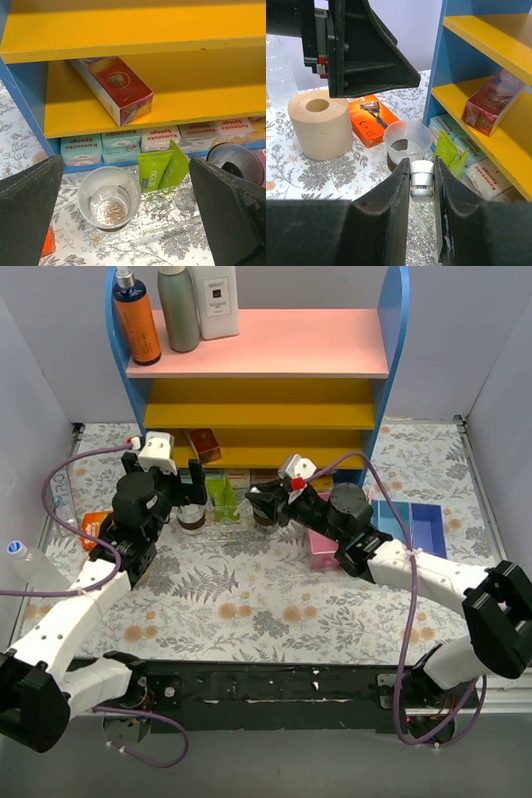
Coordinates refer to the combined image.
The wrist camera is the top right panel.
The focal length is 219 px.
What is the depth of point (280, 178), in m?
0.407
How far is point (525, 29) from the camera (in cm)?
34.9
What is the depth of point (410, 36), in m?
0.710
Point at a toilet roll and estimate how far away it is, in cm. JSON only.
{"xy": [316, 125], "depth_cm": 37.8}
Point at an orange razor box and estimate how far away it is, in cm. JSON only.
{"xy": [369, 119], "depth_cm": 52.0}
